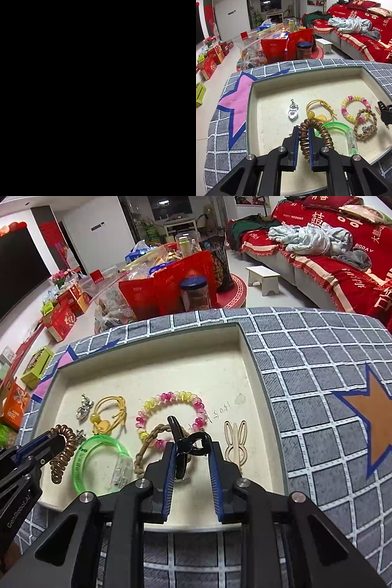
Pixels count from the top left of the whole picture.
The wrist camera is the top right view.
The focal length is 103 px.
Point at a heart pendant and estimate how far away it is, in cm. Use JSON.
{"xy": [293, 109], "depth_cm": 18.6}
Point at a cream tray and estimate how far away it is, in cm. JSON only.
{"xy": [269, 96], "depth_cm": 21.4}
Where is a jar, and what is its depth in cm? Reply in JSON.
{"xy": [303, 50], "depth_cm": 54.9}
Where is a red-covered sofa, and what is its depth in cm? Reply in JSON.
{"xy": [373, 46], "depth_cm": 78.5}
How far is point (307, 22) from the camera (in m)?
1.860
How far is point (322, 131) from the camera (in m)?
0.122
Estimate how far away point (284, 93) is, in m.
0.217
